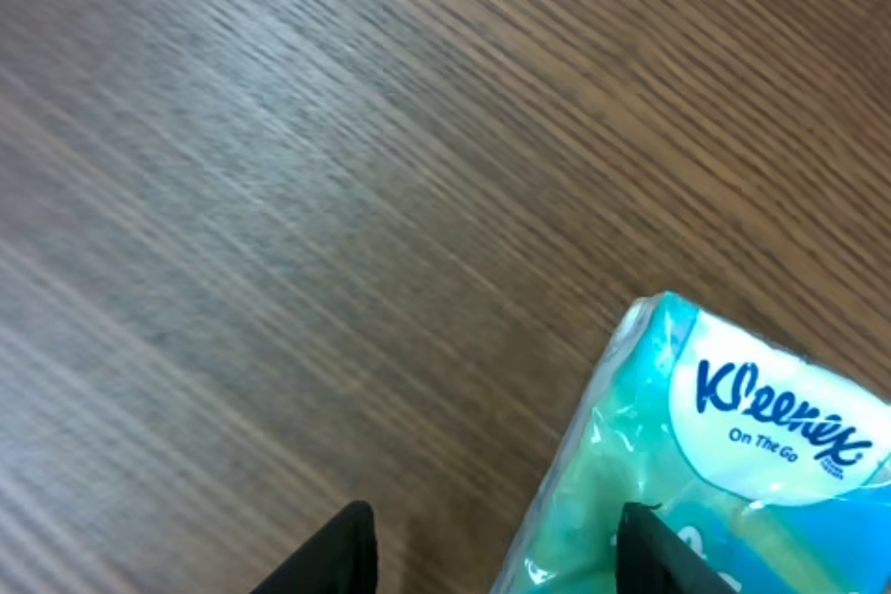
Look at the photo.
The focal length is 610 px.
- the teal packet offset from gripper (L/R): Right by 1.3 inches
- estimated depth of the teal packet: 3.6 inches
